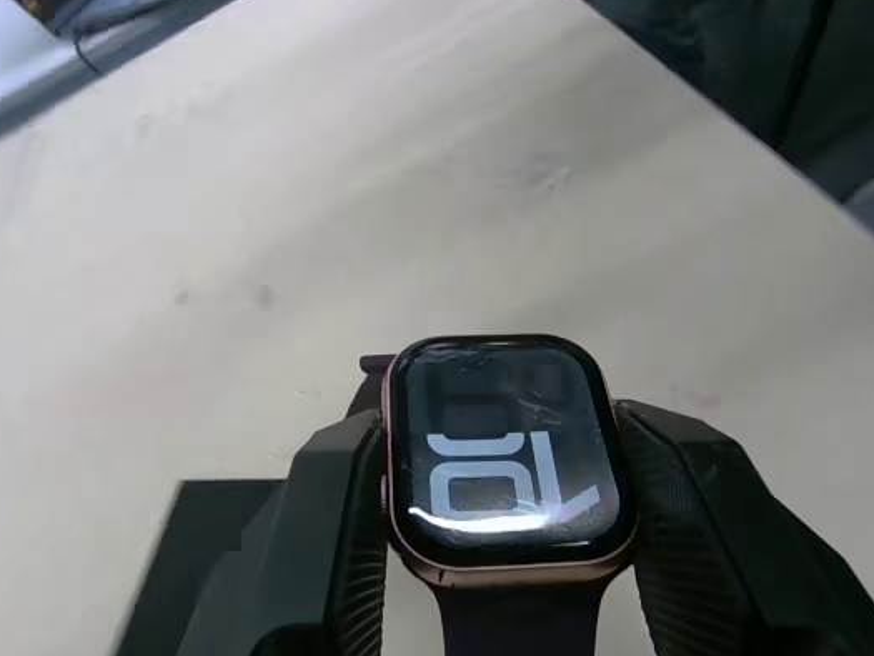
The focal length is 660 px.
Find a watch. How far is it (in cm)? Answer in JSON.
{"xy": [511, 501], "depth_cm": 8.6}
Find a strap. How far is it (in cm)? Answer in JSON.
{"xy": [518, 643], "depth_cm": 8.7}
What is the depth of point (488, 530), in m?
0.08
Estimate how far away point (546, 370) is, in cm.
10.1
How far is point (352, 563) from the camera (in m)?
0.07
